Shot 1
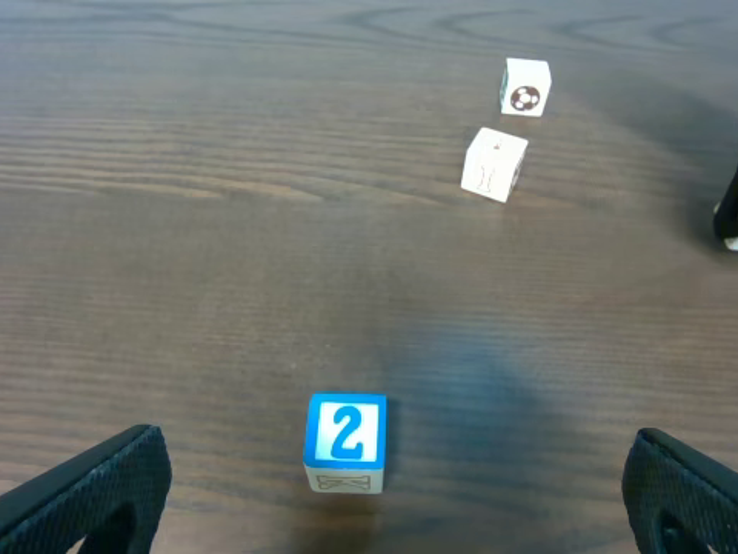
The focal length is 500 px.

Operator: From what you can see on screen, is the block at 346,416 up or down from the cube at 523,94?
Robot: Down.
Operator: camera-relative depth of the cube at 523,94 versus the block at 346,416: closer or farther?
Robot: Farther.
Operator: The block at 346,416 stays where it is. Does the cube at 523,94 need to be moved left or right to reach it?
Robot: Left.
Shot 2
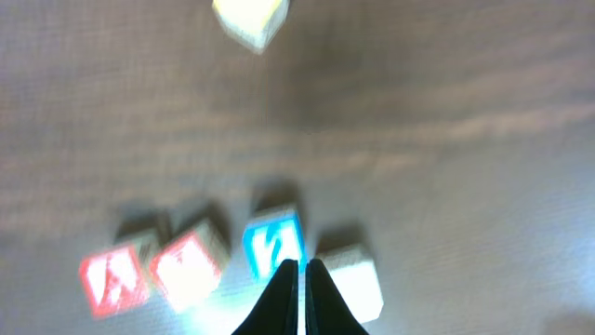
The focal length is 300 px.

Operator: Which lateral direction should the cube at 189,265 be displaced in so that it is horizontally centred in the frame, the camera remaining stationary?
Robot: Right.
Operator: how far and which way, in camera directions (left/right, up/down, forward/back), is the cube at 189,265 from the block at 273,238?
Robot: Left by 4.5 centimeters / down by 1.4 centimeters / back by 0.0 centimeters.
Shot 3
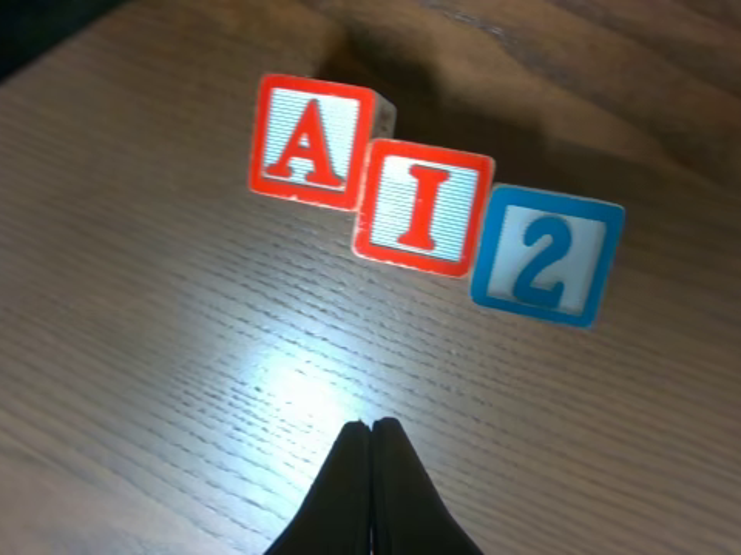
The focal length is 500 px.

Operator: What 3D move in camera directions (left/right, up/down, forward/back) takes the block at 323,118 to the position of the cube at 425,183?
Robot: Right by 2.4 centimeters / down by 1.6 centimeters / back by 0.3 centimeters.
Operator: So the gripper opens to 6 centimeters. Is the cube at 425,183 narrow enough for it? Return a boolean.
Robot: True
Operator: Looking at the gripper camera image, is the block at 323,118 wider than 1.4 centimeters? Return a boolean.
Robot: True
